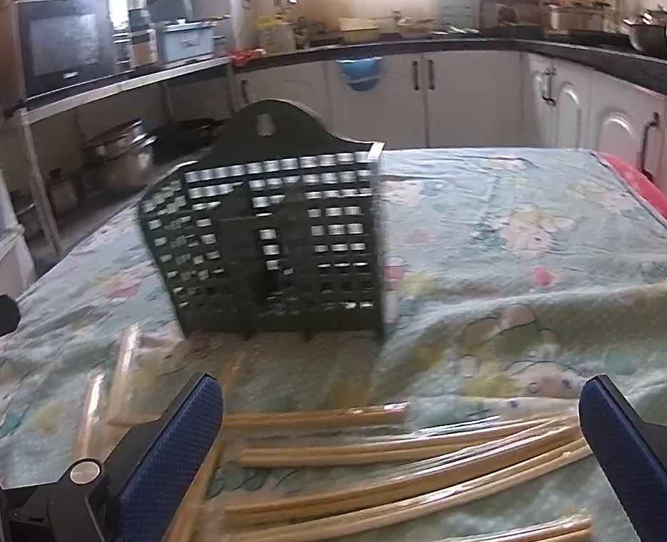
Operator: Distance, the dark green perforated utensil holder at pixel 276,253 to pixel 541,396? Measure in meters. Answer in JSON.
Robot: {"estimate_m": 0.198}
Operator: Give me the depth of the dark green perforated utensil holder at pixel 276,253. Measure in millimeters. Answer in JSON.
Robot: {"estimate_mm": 305}
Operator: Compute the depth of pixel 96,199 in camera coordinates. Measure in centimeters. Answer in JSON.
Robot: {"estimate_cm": 127.4}
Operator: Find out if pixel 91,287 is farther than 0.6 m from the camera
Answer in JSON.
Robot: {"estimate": false}
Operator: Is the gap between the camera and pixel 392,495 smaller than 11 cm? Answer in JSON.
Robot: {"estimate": false}
